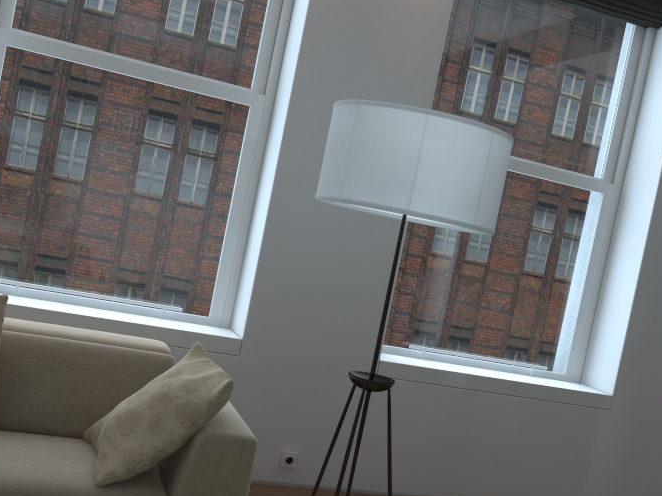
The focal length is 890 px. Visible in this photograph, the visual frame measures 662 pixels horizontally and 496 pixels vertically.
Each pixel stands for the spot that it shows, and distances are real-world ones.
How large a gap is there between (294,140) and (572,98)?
5.81 feet

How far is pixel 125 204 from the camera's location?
4.30m

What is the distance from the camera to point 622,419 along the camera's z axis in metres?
4.80

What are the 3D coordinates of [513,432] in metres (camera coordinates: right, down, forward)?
(0.97, 0.98, 4.61)

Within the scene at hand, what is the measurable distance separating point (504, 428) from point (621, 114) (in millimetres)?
1944

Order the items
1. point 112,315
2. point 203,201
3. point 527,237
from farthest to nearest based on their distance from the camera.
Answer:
1. point 527,237
2. point 203,201
3. point 112,315

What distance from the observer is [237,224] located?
4452mm

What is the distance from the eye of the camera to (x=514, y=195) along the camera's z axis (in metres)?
4.88

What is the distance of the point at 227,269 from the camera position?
14.6ft

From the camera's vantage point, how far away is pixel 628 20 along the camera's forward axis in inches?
195

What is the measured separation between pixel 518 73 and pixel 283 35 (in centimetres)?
134

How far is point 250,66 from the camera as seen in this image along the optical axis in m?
4.46

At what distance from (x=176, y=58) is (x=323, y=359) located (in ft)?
5.29

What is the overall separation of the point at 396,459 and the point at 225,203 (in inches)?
60.7

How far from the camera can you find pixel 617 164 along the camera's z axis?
16.6 ft

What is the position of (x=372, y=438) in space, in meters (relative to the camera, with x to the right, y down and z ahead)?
(0.21, 0.95, 4.39)

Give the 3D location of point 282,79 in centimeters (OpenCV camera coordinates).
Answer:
(-23, -82, 438)

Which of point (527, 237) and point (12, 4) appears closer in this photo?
point (12, 4)

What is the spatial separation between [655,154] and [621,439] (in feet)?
5.23

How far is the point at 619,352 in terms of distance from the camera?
479 centimetres

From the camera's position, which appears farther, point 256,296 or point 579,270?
point 579,270

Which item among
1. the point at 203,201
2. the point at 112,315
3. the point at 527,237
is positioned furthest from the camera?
the point at 527,237
